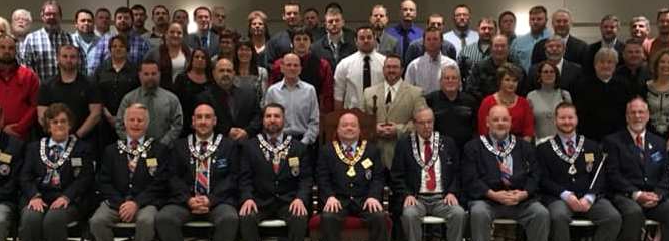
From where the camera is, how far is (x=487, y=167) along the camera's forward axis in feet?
14.8

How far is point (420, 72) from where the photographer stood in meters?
5.37

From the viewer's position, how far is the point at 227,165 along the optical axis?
4.51m

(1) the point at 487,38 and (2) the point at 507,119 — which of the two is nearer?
(2) the point at 507,119

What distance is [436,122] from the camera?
5.01 metres

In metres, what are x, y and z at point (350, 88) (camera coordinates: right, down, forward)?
(0.12, -0.24, 5.30)

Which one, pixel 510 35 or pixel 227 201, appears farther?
pixel 510 35

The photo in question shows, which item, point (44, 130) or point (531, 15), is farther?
point (531, 15)

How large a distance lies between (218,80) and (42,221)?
4.80 feet

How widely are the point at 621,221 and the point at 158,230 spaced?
288 centimetres

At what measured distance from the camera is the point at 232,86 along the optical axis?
4936mm

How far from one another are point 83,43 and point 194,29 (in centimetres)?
268

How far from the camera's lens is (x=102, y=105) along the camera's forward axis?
16.2ft

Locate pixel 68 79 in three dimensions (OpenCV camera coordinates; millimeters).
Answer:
(-1864, -285, 4880)

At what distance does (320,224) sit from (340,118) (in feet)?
2.61

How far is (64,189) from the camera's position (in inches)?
173

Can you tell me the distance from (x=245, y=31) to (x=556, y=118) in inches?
200

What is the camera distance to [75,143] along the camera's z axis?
445cm

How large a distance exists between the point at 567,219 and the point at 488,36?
207 cm

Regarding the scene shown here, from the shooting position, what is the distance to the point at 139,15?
21.3 feet

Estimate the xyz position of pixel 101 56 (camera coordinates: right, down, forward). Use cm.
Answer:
(-190, -52, 567)
